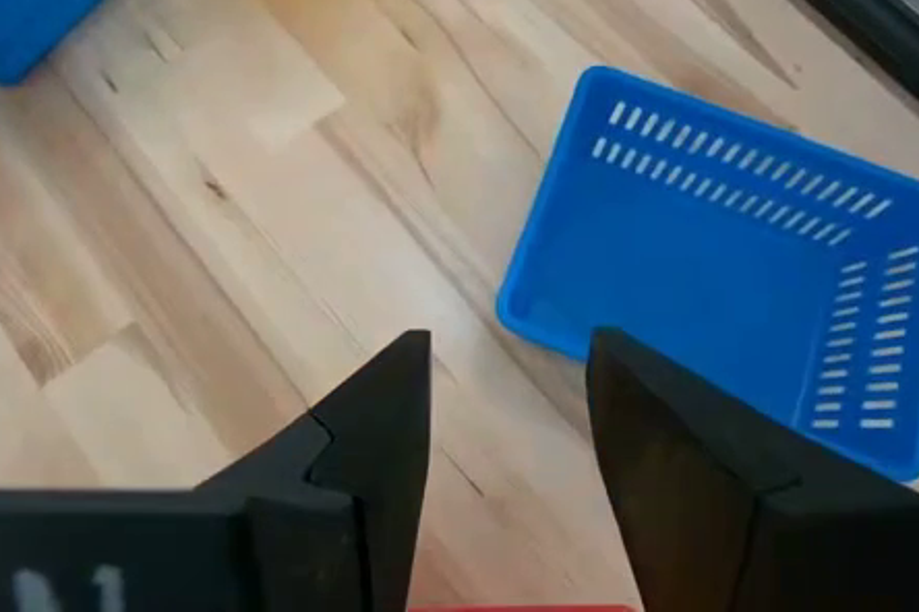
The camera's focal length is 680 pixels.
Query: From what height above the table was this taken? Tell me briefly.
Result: The camera is at 278 mm.
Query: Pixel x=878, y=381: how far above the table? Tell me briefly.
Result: Its height is 38 mm.
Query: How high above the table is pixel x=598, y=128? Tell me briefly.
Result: It's 31 mm up.
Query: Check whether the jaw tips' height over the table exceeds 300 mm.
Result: no
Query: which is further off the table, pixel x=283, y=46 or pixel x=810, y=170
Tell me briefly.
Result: It's pixel x=810, y=170.
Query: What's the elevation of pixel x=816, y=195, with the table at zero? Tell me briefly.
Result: Its height is 33 mm.
